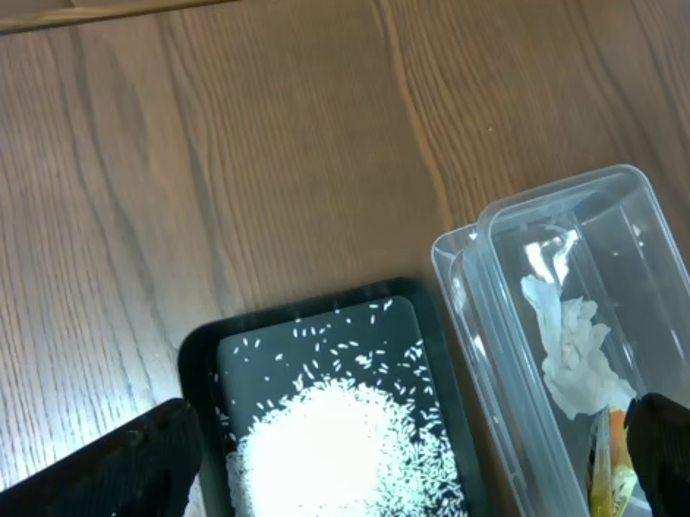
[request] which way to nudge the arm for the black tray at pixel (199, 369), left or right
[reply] left
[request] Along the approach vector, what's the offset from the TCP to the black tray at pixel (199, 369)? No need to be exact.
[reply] 21 cm
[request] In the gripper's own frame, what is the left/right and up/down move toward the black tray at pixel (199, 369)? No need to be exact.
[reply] 16 cm to the left, 16 cm down
